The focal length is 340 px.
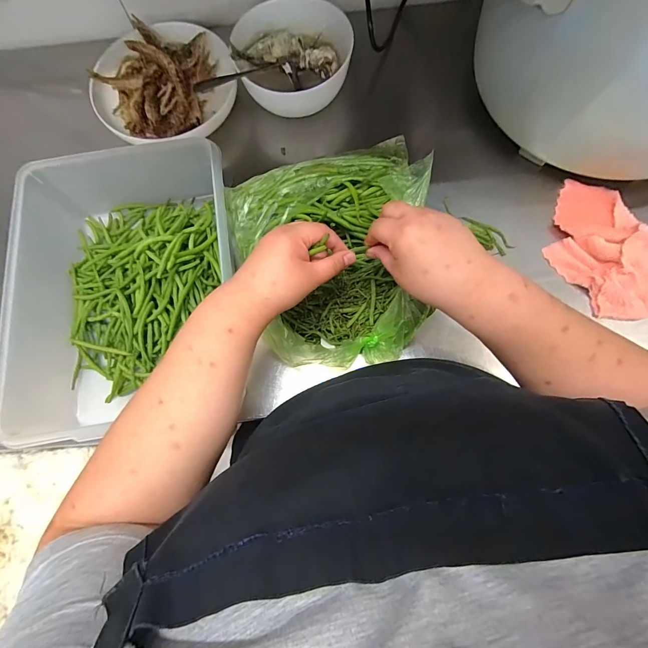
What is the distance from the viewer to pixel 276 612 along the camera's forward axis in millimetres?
150

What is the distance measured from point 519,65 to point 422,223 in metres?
0.352

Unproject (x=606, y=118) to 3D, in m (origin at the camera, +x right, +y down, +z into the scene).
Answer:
(0.350, -0.254, 0.422)

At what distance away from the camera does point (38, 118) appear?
0.711 m

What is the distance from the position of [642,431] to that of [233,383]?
0.926ft

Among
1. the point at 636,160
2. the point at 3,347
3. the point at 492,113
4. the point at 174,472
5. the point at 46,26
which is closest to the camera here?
the point at 174,472

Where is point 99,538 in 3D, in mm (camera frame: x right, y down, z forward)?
(-164, 157, 250)

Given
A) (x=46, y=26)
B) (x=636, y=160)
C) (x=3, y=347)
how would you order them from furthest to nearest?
(x=46, y=26) → (x=636, y=160) → (x=3, y=347)

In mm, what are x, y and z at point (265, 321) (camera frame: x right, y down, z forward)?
(-56, -2, 323)

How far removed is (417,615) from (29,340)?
49.1cm

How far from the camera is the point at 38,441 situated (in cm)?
39.0

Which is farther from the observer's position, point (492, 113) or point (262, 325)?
point (492, 113)

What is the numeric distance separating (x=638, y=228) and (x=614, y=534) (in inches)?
19.22

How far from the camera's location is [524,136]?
504mm

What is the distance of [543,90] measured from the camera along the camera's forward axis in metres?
0.452

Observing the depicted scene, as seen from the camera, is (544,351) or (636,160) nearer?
(544,351)

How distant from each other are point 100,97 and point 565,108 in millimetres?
675

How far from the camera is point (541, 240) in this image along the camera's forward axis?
501mm

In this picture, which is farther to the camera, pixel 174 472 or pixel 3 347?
pixel 3 347

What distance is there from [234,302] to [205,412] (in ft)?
0.328

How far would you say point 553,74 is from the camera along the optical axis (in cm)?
43.2

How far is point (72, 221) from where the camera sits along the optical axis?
50.4 cm

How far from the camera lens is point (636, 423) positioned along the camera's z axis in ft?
0.610
